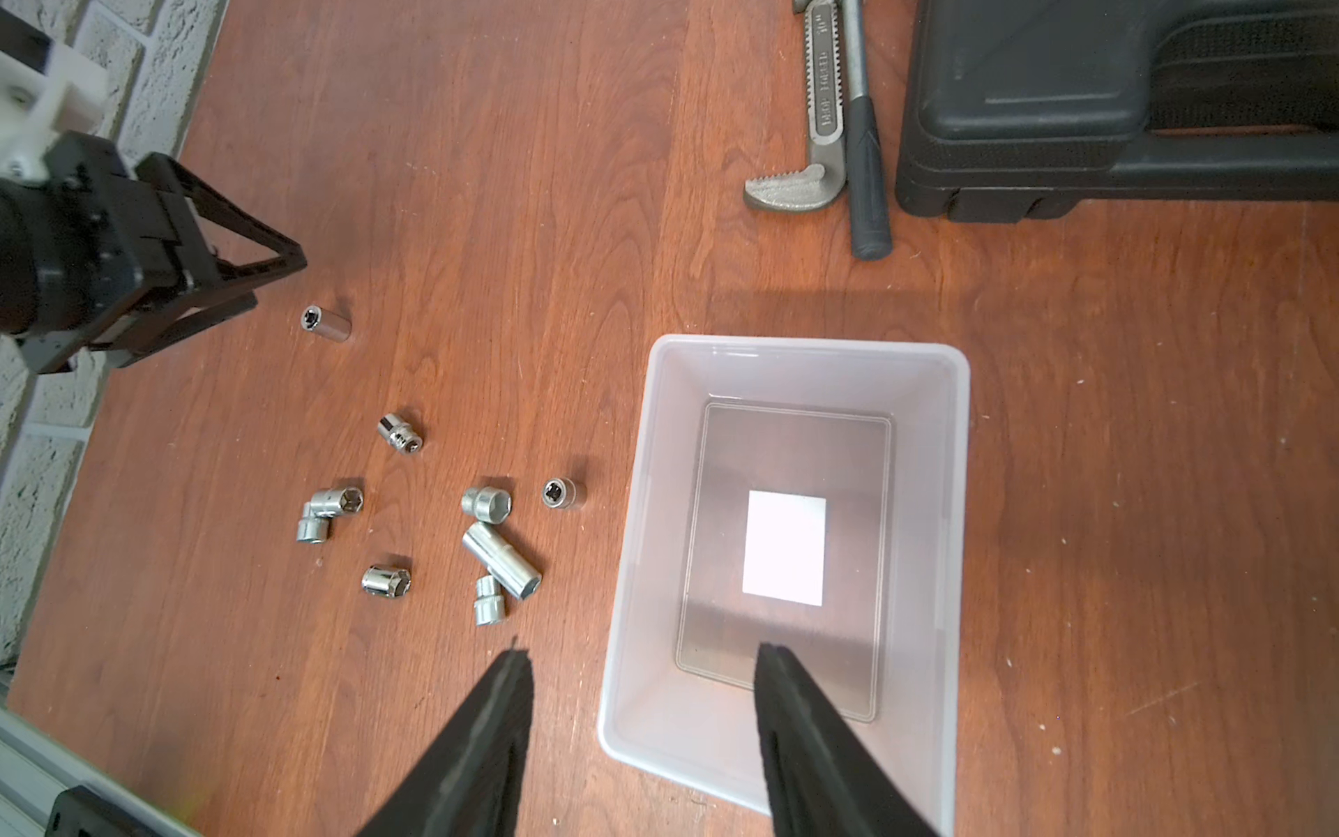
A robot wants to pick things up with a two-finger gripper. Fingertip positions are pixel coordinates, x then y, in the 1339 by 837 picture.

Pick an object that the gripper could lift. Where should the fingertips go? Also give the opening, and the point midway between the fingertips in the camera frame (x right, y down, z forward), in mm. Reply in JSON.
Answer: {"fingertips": [[390, 459], [421, 411]], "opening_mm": 37, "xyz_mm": [-162, 15, 315]}

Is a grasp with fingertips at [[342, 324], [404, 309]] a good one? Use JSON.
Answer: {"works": false, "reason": "misses"}

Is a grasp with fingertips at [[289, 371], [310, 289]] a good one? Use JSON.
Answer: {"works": false, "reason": "misses"}

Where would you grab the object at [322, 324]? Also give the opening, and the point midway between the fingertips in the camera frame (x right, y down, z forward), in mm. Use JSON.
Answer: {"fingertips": [[319, 351], [341, 301]], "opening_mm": 39, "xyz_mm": [-243, -61, 360]}

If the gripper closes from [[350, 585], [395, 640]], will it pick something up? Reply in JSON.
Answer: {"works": false, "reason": "misses"}

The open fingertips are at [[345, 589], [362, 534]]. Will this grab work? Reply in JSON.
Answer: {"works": false, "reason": "misses"}

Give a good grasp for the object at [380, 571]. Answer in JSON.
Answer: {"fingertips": [[380, 612], [400, 546]]}

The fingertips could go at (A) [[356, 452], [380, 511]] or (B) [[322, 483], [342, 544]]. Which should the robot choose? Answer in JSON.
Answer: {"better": "B", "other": "misses"}

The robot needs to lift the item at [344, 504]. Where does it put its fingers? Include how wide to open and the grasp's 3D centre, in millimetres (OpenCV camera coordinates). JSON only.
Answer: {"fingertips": [[321, 485], [342, 542]], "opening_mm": 45, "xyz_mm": [-216, 65, 321]}

